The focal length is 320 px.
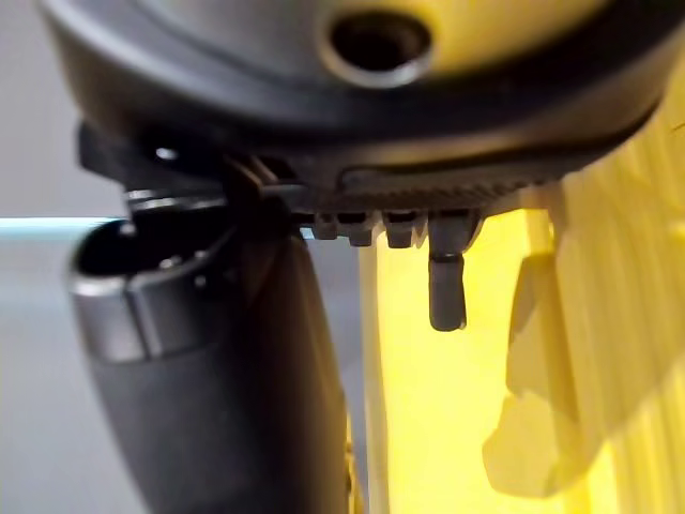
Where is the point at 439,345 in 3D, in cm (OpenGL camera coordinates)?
(4.6, -4.3, -16.7)

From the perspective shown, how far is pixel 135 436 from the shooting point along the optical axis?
5.3 centimetres

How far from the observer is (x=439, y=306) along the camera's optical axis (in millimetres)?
130

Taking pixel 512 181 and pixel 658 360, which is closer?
pixel 512 181

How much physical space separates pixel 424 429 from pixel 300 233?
0.487ft

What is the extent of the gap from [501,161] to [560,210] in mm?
66

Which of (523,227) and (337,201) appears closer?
(337,201)

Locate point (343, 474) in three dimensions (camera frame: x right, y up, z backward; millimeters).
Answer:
(-2, -54, -82)

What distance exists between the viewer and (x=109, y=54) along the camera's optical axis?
5.0 cm

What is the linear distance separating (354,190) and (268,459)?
5.4 cm

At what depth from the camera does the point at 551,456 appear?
0.107 m

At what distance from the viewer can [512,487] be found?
11.8 cm

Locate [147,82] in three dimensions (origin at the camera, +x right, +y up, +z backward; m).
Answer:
(-0.032, 0.029, -0.051)

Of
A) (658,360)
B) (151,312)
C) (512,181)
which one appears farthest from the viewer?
(658,360)

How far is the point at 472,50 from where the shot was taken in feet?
0.162

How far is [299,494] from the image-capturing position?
65 millimetres

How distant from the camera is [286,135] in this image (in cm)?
5.4

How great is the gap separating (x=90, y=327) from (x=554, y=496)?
135mm

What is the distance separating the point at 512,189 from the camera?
3.03 inches

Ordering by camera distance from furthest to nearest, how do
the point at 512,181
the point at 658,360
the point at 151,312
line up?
the point at 658,360 > the point at 512,181 > the point at 151,312

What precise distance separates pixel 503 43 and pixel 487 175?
0.024m

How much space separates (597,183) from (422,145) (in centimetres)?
8.9

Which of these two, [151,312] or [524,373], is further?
[524,373]
